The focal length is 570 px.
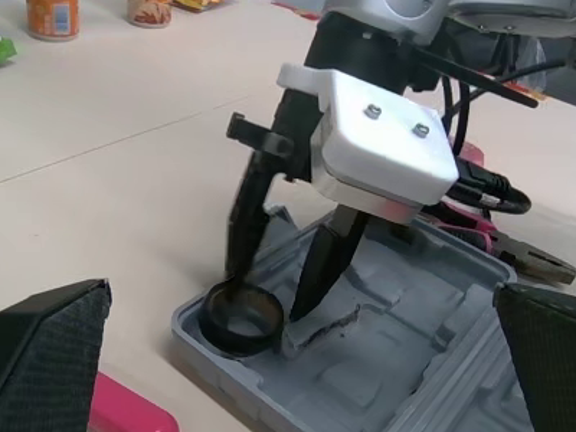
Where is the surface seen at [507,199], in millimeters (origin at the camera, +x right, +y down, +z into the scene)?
(141, -10, 377)

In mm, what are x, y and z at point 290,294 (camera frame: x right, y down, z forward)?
(1, 44, 320)

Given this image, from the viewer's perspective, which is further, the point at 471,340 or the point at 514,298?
the point at 471,340

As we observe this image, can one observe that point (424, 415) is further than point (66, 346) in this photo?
Yes

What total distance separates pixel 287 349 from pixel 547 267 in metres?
0.211

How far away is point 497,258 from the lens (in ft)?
1.238

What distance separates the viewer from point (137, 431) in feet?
0.751

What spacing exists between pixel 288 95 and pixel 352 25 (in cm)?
4.0

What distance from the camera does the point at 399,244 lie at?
0.388 metres

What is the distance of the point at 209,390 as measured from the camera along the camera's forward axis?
0.265 meters

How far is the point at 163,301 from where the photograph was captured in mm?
307

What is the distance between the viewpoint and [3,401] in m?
0.060

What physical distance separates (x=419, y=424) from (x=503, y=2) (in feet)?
0.621

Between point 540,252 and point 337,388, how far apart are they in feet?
0.698

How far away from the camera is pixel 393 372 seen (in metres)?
0.290

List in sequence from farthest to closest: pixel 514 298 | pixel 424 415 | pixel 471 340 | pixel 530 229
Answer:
pixel 530 229 > pixel 471 340 > pixel 424 415 > pixel 514 298

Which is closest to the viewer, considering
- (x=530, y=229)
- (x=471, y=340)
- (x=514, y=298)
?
(x=514, y=298)

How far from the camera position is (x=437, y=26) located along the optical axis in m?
0.258

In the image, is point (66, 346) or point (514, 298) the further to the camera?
point (514, 298)

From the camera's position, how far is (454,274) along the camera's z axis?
1.214ft

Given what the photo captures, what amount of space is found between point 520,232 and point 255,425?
27.7 centimetres

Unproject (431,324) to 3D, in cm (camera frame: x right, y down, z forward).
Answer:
(8.1, 6.1, 32.5)

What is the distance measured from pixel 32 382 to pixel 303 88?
0.624ft
